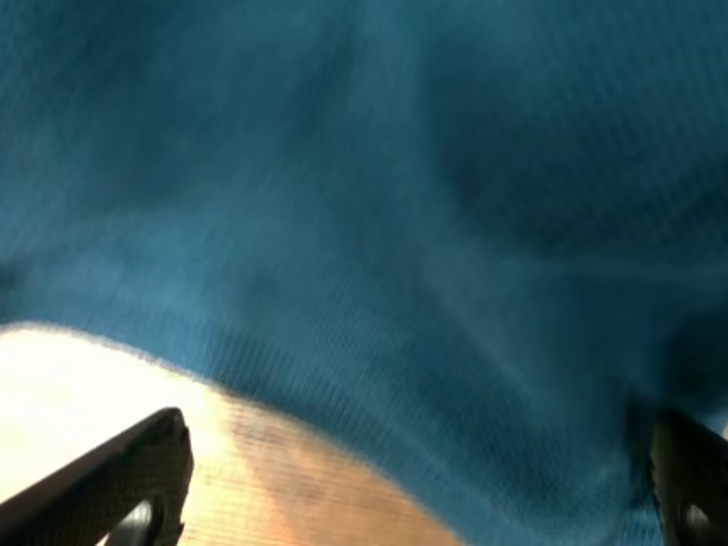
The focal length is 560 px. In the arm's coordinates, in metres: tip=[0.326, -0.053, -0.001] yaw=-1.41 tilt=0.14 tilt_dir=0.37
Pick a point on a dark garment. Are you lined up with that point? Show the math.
Dark garment: pixel (503, 188)
Spot straight below the gripper: (422, 378)
Error right in the picture ≈ 0.015 m
Error up in the picture ≈ 0.038 m
Picture right, in the arm's axes = (cos(yaw), sin(yaw)) = (cos(-1.41), sin(-1.41)) = (0.160, -0.987)
Picture up, in the arm's axes = (-sin(yaw), cos(yaw)) = (0.987, 0.160)
Move = error right × picture right + error up × picture up = 0.015 × (0.160, -0.987) + 0.038 × (0.987, 0.160) = (0.040, -0.009) m
Target = tip + move = (0.326, -0.053) + (0.040, -0.009) = (0.366, -0.062) m
Length of the move = √(0.040² + (-0.009)²) = 0.041 m
Lined up (within 0.02 m)? 0.041 ≥ 0.02, so no
